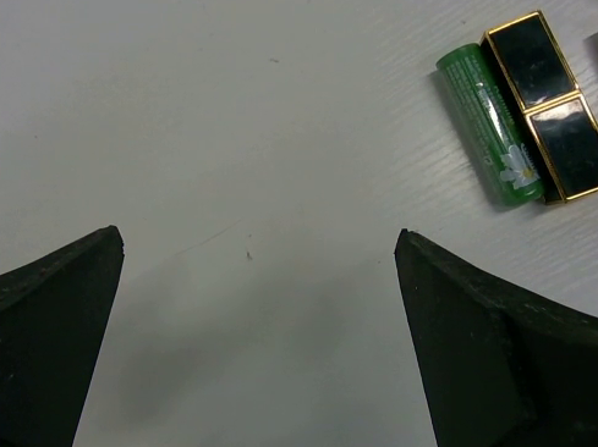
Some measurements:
To reach the green daisy-print tube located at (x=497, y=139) from the image centre, should the gripper move towards or away from the image's left edge?

away from

If the robot turns its camera a little to the left, does the green daisy-print tube move toward the middle of the view?

no

